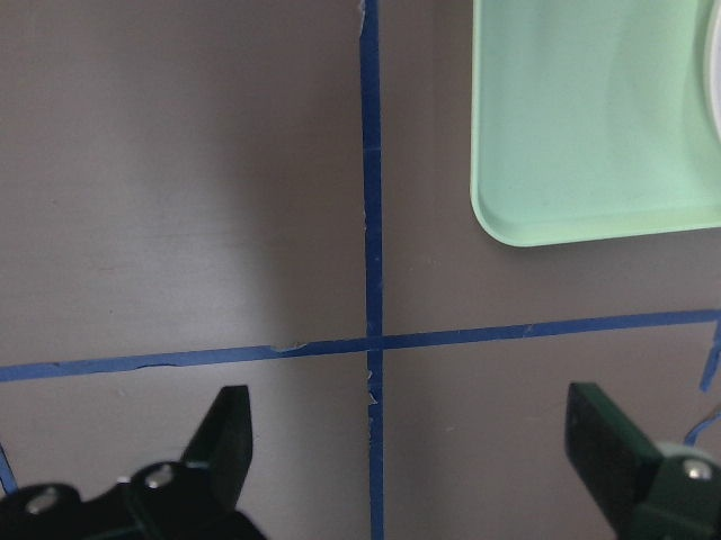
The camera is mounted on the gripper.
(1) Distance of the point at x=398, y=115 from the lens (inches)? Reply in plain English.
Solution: The depth of the point at x=398, y=115 is 10.8 inches.
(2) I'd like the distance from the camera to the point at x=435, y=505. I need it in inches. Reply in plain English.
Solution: The point at x=435, y=505 appears at a camera distance of 15.2 inches.
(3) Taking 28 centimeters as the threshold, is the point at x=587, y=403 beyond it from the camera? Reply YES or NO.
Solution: NO
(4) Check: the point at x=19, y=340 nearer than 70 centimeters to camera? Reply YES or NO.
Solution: YES
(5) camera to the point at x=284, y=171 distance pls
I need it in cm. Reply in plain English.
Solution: The camera is separated from the point at x=284, y=171 by 27.9 centimeters.
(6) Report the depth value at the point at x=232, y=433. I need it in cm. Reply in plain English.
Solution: Along the camera's viewing axis, the point at x=232, y=433 is 12.5 centimeters out.
